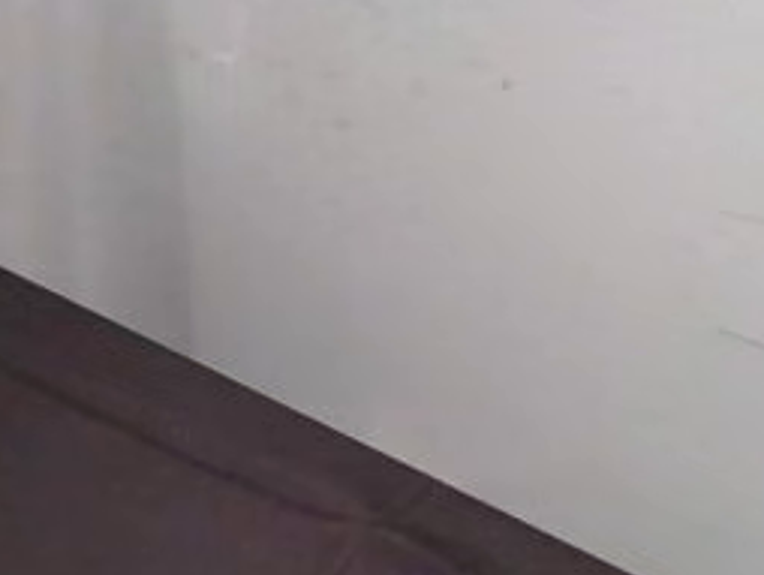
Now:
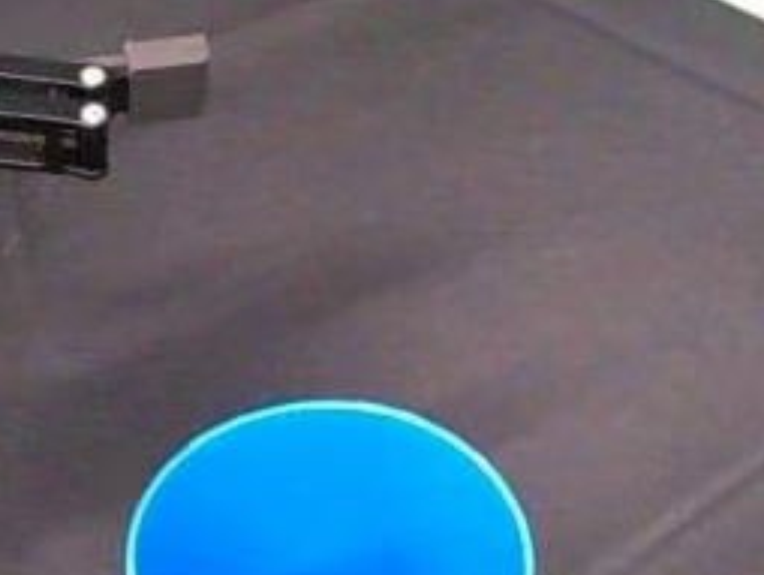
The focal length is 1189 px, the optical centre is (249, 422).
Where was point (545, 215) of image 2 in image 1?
out of view
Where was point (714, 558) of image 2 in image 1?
out of view
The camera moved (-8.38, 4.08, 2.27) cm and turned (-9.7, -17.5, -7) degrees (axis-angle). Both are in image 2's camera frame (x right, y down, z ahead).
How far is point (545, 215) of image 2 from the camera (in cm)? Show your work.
In image 1: out of view, so can't triangulate
Depth by eye ≈ 38.0 cm
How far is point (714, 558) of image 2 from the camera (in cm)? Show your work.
In image 1: out of view, so can't triangulate
Depth by eye ≈ 28.3 cm
